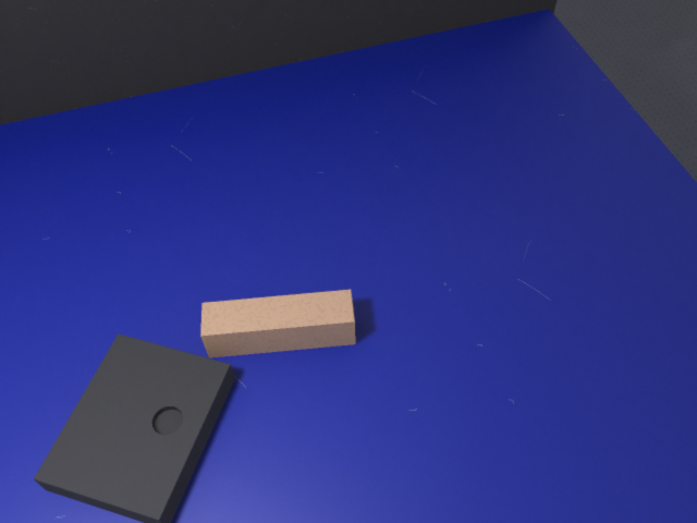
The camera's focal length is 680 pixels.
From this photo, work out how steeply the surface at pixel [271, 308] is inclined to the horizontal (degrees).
0°

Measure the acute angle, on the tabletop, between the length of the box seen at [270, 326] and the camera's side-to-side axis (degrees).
5°

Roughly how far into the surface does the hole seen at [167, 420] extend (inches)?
0.3 inches

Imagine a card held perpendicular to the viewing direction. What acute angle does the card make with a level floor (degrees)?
37°

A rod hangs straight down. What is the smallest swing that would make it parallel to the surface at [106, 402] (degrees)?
90°

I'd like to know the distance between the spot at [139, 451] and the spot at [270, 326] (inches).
6.5 inches

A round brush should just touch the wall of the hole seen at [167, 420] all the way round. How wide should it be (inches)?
1.1 inches

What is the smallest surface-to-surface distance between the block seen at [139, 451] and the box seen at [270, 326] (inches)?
0.5 inches

